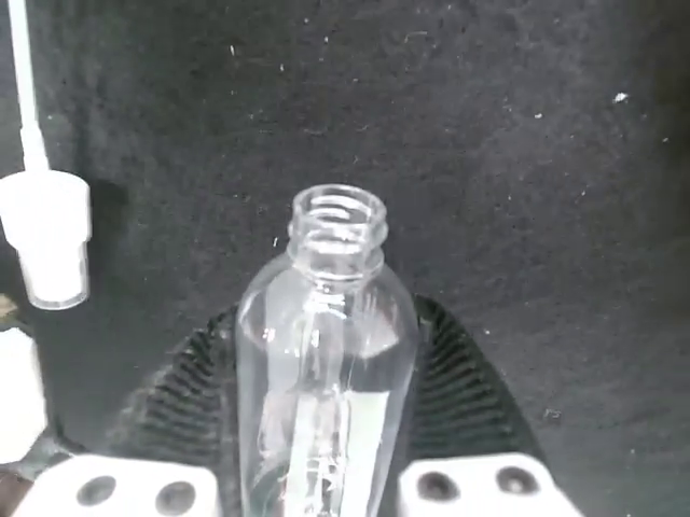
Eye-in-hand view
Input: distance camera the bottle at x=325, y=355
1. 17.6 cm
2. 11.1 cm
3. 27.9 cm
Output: 2
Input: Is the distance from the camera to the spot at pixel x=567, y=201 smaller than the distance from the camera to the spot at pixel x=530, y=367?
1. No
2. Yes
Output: 2
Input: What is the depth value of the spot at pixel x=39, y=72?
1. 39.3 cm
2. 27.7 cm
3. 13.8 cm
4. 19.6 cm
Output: 3
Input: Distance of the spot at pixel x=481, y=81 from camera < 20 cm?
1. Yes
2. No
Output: 1
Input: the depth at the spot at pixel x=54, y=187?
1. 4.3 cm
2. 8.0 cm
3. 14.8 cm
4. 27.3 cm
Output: 3
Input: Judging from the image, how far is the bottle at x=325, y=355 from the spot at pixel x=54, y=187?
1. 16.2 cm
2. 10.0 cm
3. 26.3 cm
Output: 2
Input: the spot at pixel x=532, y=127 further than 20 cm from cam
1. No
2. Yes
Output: 1
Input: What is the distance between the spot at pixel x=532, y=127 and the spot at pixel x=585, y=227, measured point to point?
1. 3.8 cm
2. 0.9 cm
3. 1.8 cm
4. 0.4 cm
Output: 1
